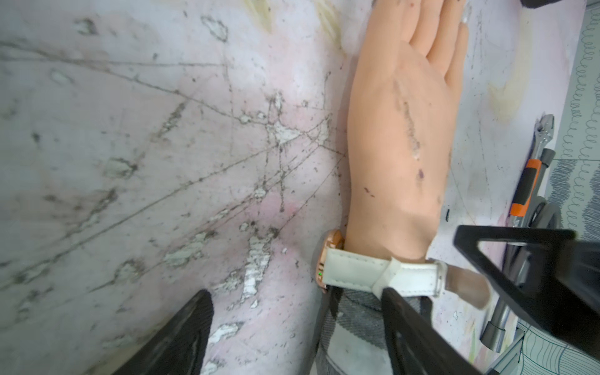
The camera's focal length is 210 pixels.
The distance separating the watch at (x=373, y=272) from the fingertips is 4.2 cm.
